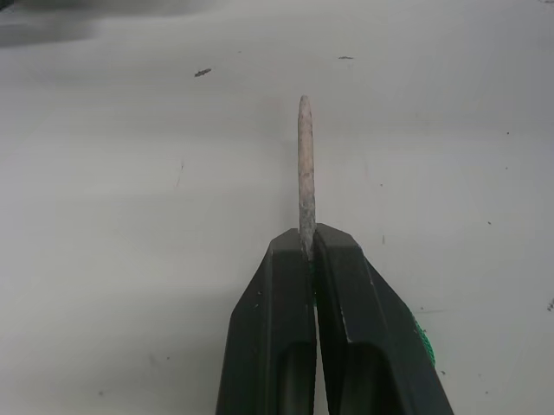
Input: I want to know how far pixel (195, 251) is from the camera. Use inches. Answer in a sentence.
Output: The estimated depth of pixel (195, 251) from the camera is 4.3 inches.
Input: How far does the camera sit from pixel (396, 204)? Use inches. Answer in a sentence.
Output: Relative to the camera, pixel (396, 204) sits at a depth of 4.5 inches.
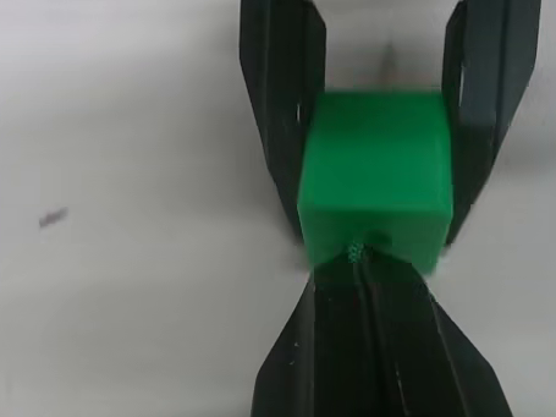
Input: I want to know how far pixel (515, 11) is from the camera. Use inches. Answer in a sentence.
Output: The estimated depth of pixel (515, 11) from the camera is 3.4 inches.
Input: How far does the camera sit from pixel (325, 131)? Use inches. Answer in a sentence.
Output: Relative to the camera, pixel (325, 131) sits at a depth of 3.7 inches.
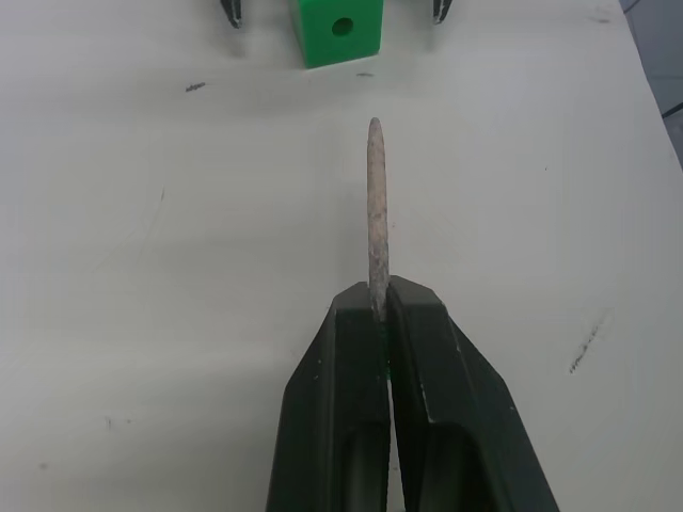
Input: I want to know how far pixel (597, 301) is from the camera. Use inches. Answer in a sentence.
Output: The estimated depth of pixel (597, 301) from the camera is 4.5 inches.
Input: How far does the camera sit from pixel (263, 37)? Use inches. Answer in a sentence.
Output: Relative to the camera, pixel (263, 37) sits at a depth of 6.3 inches.
